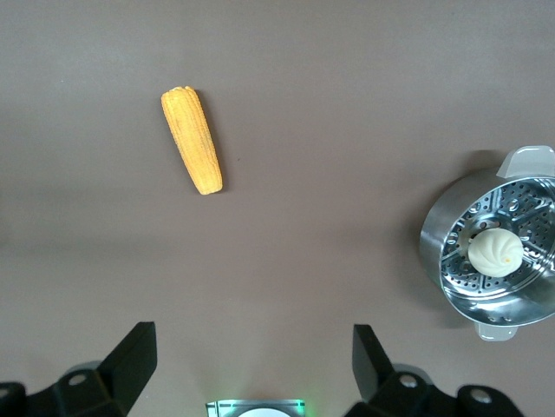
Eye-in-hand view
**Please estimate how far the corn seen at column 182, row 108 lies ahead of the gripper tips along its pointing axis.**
31.0 centimetres

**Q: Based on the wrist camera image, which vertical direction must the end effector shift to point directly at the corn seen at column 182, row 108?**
up

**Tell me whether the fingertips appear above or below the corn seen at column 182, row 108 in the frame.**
below

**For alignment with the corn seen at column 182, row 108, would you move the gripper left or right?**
left

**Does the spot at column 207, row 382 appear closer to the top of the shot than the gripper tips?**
no

